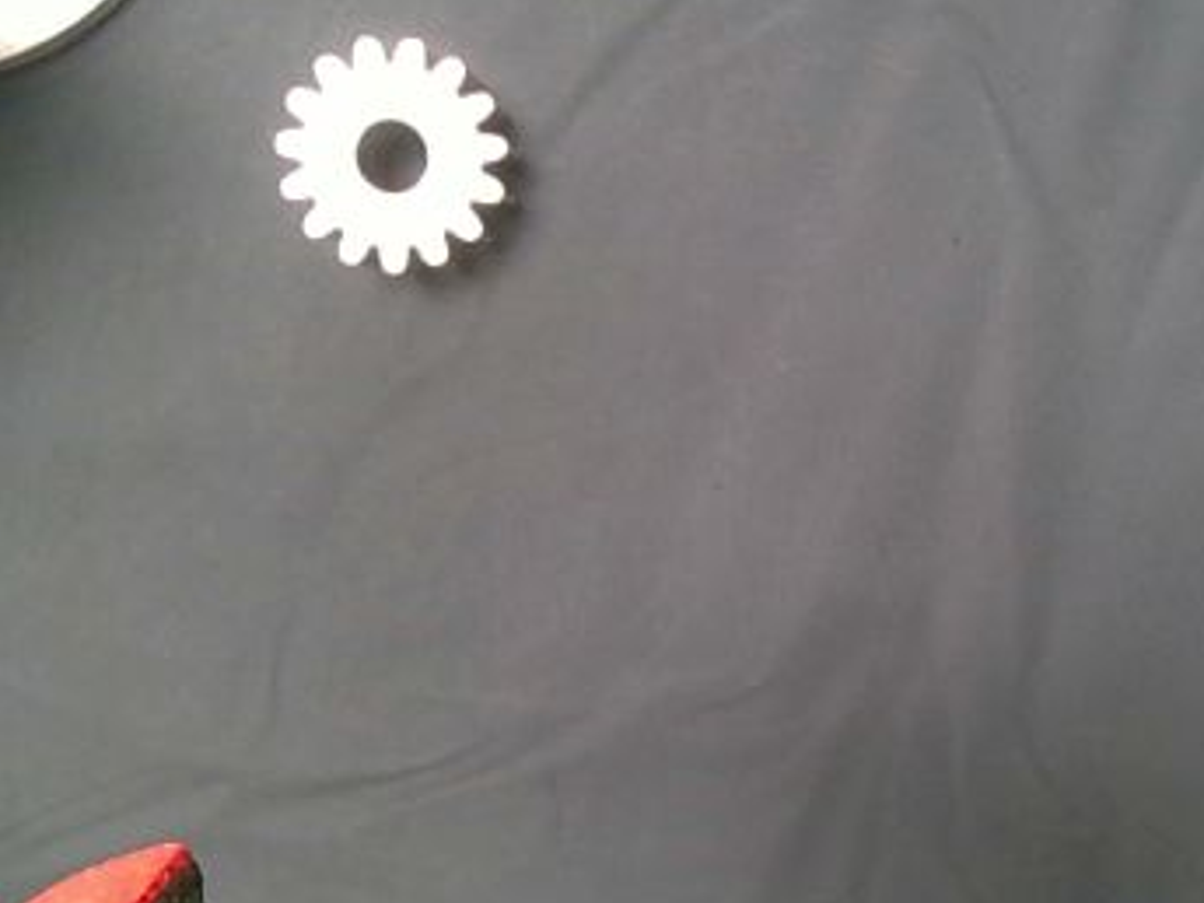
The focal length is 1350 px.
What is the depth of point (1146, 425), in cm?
35.9
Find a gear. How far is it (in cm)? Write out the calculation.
Position in the image: (393, 152)
Endpoints: (384, 267), (400, 43)
Apparent size = sqrt((400 - 384)**2 + (267 - 43)**2) = 225 px
True size ~ 5.1 cm
Distance from the camera = focal length * true size / apparent size = 1350 * 5.1 / 225 = 30.6 cm
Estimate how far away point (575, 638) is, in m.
0.357
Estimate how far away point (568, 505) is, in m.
0.350
